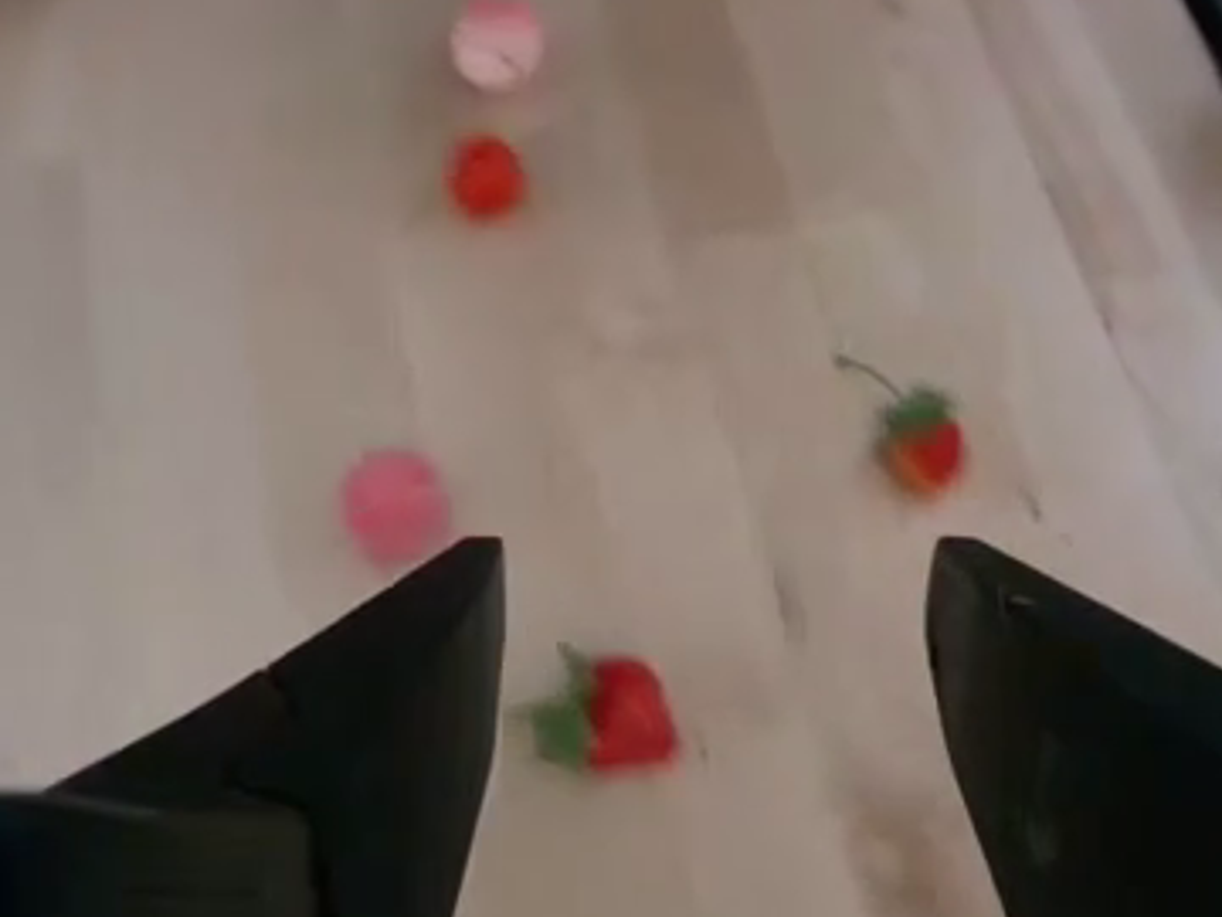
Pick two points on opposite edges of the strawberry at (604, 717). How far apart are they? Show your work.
Physical size ≈ 3.0 cm
Edges: (596, 772), (614, 658)
Size in pixels = √((614 - 596)² + (772 - 658)²) = 115 px
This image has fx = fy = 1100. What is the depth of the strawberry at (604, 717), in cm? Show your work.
Distance from the camera = focal length · physical size / size in pixels = 1100 · 3.0 / 115 = 28.7 cm
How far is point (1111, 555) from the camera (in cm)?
35.0
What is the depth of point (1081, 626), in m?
0.082
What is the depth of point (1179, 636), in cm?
34.1
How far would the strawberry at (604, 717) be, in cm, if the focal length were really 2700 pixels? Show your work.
Distance from the camera = focal length · physical size / size in pixels = 2700 · 3.0 / 115 = 70.4 cm
